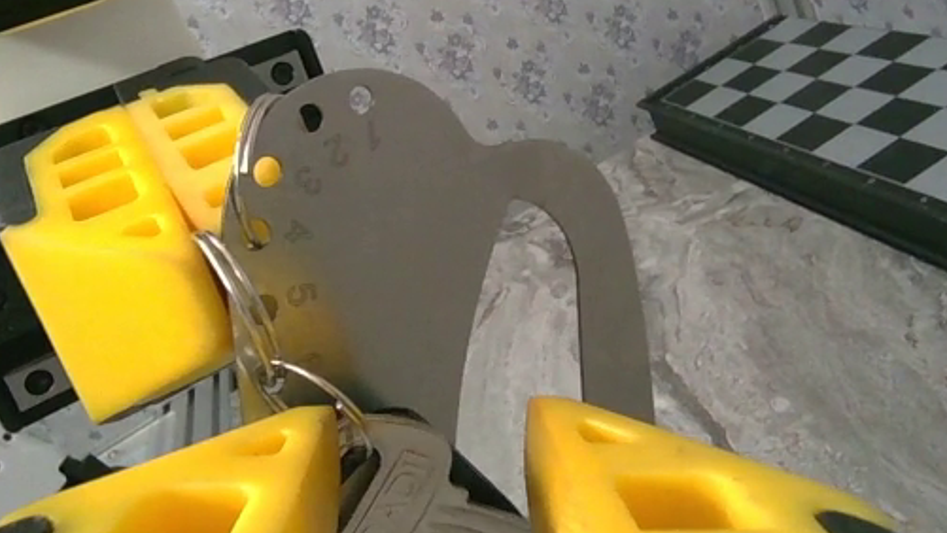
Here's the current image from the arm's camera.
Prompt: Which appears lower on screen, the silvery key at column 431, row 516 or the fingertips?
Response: The silvery key at column 431, row 516 is lower in the image.

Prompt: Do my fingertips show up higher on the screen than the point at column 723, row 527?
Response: Yes.

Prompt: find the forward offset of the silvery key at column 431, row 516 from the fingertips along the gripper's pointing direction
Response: It's 0.012 m.

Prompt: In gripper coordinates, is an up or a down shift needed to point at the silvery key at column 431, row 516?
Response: It's down in the gripper's frame.

